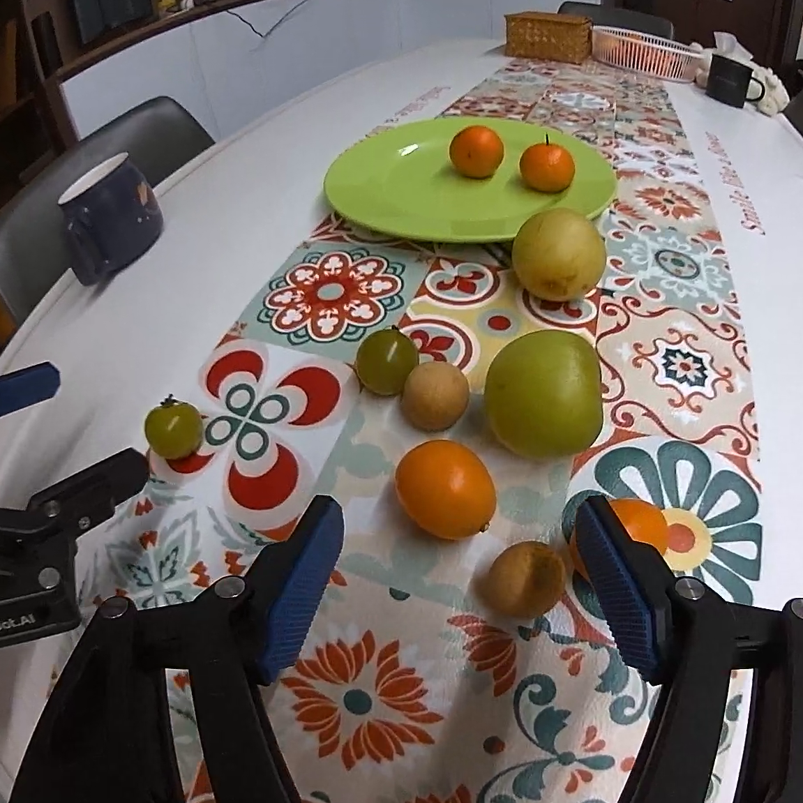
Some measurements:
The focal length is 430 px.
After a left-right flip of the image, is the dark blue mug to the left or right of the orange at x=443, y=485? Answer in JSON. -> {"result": "right"}
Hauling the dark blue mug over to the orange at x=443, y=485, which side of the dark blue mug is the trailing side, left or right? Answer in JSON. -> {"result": "left"}
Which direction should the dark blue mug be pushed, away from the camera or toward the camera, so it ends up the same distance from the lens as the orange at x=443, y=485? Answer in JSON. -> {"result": "toward the camera"}
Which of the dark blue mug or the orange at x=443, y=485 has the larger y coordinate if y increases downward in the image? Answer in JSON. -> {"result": "the orange"}
